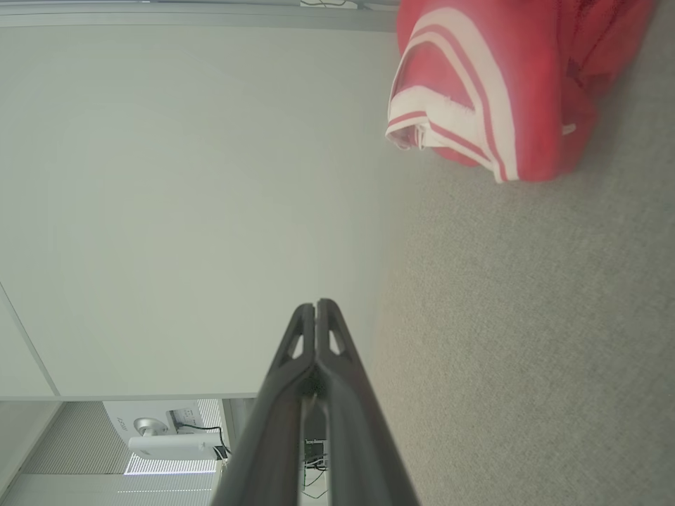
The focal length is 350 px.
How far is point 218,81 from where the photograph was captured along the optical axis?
2.025ft

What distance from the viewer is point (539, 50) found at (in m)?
0.138

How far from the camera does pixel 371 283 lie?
845 millimetres

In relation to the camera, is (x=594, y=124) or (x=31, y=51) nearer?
(x=594, y=124)

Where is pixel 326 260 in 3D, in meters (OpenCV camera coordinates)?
(-0.027, 0.017, 0.811)

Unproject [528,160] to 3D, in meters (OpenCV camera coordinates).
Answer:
(0.081, -0.040, 0.154)

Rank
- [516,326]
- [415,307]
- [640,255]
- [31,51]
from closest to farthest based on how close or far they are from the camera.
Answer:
[640,255]
[516,326]
[415,307]
[31,51]

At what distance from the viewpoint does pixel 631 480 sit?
0.145 metres

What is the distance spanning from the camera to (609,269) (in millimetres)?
152

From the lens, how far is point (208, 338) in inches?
33.73

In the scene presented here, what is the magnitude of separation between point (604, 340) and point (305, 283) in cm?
70.7

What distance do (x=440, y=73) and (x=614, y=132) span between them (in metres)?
0.086

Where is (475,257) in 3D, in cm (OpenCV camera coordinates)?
(9.4, 0.3, 24.6)

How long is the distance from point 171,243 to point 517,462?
713 mm

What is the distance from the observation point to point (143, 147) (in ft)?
2.031

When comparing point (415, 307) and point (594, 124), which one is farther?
point (415, 307)

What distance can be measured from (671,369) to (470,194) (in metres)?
0.151

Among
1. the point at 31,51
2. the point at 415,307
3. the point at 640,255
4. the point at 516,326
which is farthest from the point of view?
the point at 31,51

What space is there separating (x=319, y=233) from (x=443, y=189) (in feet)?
1.652

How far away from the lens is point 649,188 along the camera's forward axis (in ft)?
0.444

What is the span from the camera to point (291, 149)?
68.0 cm

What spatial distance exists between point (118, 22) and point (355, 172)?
1.602ft

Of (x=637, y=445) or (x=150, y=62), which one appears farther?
(x=150, y=62)
